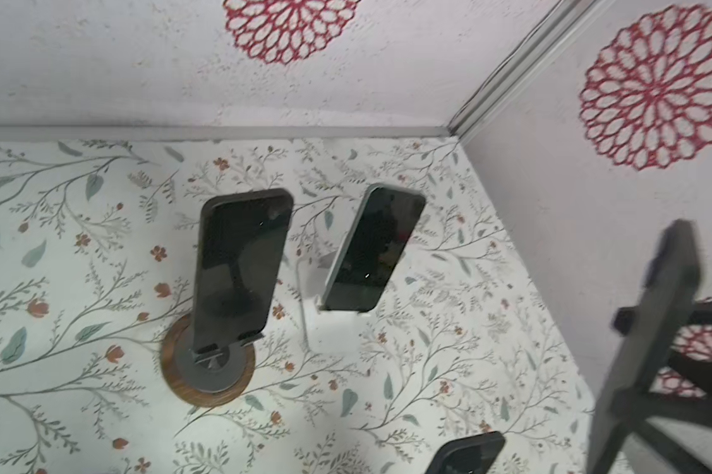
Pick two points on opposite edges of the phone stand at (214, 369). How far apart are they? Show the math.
Actual span ≈ 9.0 cm
Edges: (161, 345), (247, 384)
Span in pixels = √((247 - 161)² + (384 - 345)²) = 94 px
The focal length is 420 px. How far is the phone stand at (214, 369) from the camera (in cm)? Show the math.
Distance from the camera = focal length · actual span / span in pixels = 420 · 9.0 / 94 = 40.2 cm
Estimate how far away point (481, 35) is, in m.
0.667
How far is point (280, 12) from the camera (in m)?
0.485
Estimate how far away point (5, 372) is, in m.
0.350
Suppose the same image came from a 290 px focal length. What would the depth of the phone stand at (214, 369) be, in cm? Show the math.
Distance from the camera = focal length · actual span / span in pixels = 290 · 9.0 / 94 = 27.8 cm
